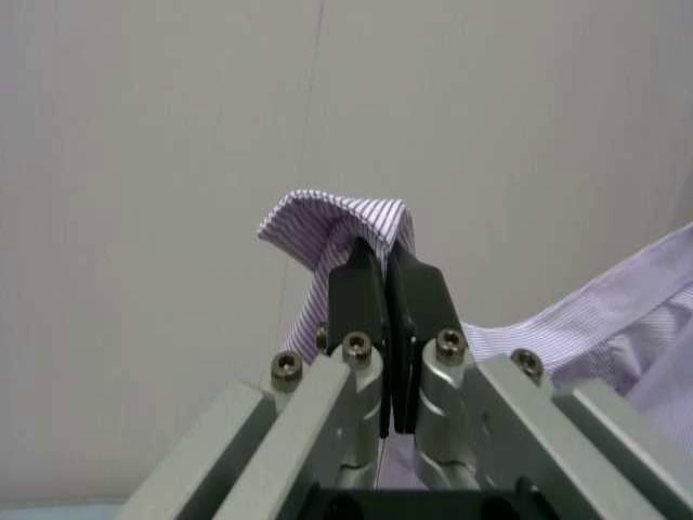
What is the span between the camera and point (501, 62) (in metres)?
0.514

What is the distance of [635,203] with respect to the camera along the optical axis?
0.649 meters

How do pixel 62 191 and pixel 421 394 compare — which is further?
pixel 62 191

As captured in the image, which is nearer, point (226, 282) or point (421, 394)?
point (421, 394)

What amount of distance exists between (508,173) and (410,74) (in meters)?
0.208

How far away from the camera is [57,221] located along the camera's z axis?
40.7 cm

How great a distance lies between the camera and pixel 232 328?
49.3cm

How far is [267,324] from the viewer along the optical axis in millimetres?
506

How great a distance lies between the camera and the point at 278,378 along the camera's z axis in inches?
3.37

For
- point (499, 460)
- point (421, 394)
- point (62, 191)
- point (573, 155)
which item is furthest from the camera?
point (573, 155)

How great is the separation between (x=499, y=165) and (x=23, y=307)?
663 mm

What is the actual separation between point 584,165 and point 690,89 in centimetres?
22.9

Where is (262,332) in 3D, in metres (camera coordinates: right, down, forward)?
(-0.117, 0.075, 0.506)

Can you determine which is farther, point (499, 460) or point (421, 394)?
point (421, 394)

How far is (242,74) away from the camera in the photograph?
42.6 cm

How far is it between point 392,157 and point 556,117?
0.937 feet

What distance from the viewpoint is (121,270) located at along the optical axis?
437mm

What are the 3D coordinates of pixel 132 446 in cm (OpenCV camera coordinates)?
(-29.6, 19.4, 48.9)

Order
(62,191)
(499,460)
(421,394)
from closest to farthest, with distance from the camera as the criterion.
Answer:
(499,460) < (421,394) < (62,191)

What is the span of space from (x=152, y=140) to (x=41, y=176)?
12.1cm

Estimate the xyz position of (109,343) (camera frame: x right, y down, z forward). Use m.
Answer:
(-0.304, 0.079, 0.452)

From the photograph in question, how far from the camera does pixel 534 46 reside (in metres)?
0.522

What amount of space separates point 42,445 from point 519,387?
1.965 feet
